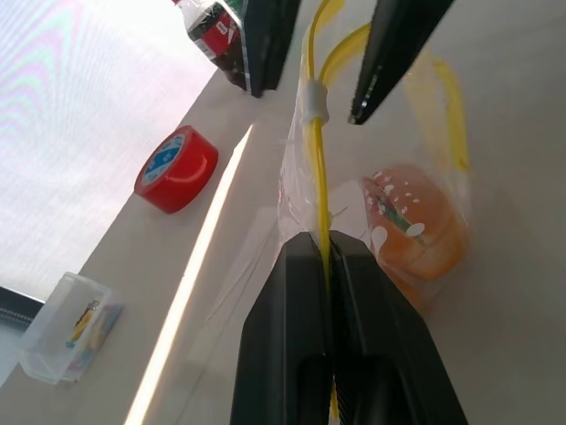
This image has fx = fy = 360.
Where in the image do you see an oval orange-brown bun-like snack, and how far from the camera (in inches)?
=> 417,226, 6.3 inches
Estimate the camera's range to the spot at pixel 383,185.
=> Around 7.0 inches.
What distance separates the spot at pixel 177,208 from the spot at pixel 176,177?
=> Around 1.7 inches.
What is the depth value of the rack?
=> Not in the image.
